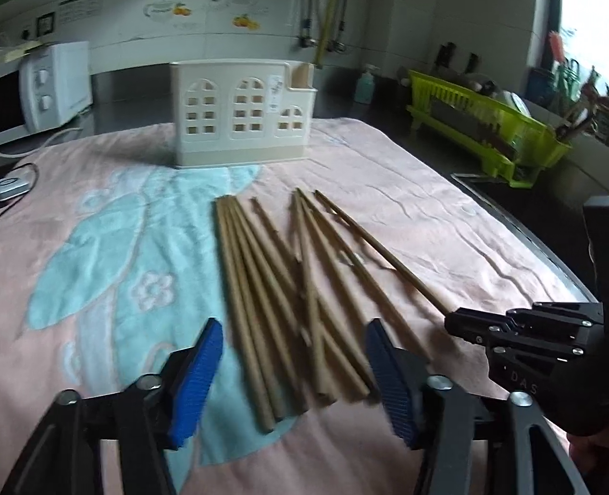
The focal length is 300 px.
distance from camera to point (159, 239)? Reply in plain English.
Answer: About 250 mm.
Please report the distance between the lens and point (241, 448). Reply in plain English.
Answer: Somewhere near 130 mm.
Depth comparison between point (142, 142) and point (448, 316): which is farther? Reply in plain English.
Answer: I think point (142, 142).
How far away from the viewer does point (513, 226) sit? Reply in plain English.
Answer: 416 mm or so.
